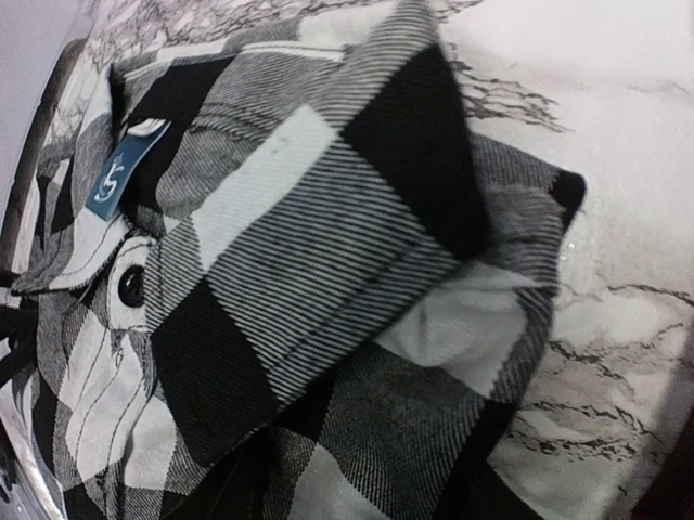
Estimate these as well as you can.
Find the distance between the spot at pixel column 638, row 352 and the camera.

3.0 inches.

Find the distance between the spot at pixel column 279, row 100 and the camera.

3.9 inches.

Find the distance between the spot at pixel column 384, row 284 and the camera.

2.8 inches.

Find the distance between the spot at pixel column 336, row 495 and the camera.

3.3 inches.

Find the distance between the spot at pixel column 230, row 102 and the camera.

4.1 inches.

Find the distance between the spot at pixel column 420, row 411 and the camera.

3.1 inches.

